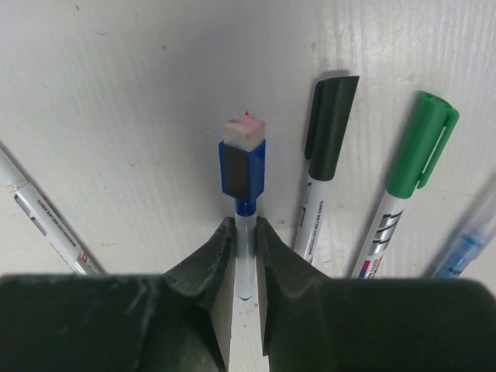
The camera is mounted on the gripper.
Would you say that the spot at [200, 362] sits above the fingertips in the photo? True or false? False.
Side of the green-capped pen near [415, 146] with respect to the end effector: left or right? Right.
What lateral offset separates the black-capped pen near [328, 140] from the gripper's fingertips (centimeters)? 3.2 cm to the right.
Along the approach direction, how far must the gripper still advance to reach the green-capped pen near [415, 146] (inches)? 0.2 in.
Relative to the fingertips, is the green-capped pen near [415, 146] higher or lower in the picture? Higher.
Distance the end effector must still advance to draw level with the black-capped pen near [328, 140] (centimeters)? 0.8 cm.
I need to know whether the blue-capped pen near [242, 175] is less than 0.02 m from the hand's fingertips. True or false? False.
